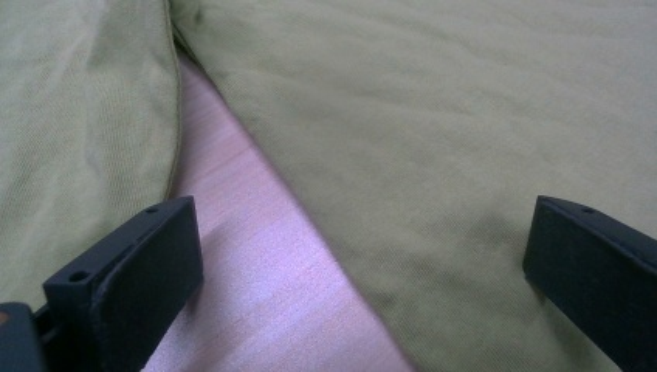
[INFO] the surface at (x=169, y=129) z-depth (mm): 110
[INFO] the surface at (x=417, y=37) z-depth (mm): 140
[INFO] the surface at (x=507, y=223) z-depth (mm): 103
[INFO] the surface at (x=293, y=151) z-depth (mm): 114
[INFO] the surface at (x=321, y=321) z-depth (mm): 90
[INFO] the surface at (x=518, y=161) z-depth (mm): 113
